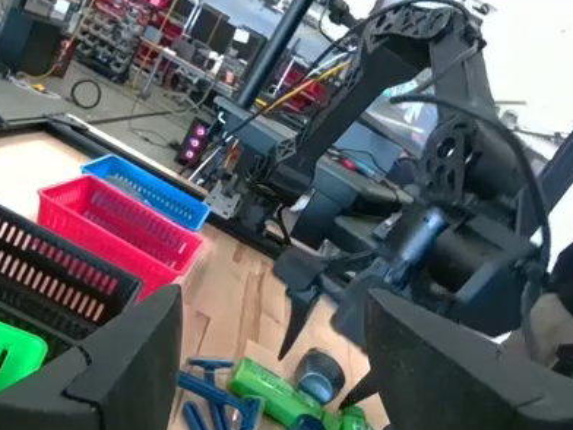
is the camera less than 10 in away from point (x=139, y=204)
No

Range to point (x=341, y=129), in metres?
0.65 m

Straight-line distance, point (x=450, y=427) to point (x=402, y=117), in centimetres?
166 cm

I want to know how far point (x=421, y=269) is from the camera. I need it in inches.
14 in

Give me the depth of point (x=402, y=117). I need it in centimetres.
165 cm

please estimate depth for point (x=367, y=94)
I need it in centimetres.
63 cm

